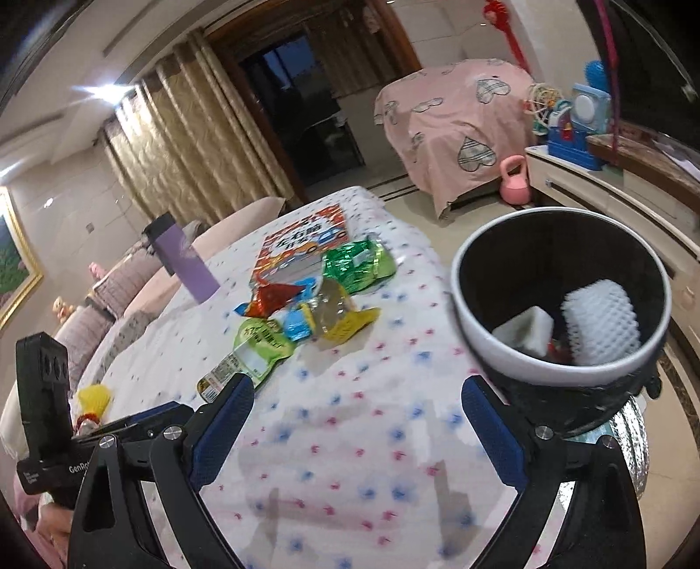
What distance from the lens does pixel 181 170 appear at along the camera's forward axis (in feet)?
6.083

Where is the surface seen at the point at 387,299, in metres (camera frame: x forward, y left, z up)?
(0.264, -0.031, 0.001)

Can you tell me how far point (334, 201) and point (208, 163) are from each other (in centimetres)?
201.4

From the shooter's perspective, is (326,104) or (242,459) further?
(326,104)

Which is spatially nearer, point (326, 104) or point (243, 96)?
point (243, 96)

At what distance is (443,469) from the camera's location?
0.422 feet

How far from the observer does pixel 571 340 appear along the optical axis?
0.164 meters

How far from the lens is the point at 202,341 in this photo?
363 millimetres

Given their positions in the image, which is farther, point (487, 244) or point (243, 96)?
point (243, 96)

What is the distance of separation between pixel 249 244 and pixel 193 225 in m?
1.961

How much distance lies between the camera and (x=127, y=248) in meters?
2.131

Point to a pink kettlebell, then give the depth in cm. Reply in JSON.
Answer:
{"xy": [516, 179], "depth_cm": 109.0}

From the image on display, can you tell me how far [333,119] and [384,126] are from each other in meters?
1.603

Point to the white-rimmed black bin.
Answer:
(495, 332)

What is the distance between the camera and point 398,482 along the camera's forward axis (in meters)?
0.134

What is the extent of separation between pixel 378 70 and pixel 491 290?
11.577 ft

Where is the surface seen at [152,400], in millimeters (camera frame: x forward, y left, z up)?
(299, 305, -150)

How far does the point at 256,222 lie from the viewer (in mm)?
1649

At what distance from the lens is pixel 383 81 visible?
2.482 m

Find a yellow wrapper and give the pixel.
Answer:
(94, 396)
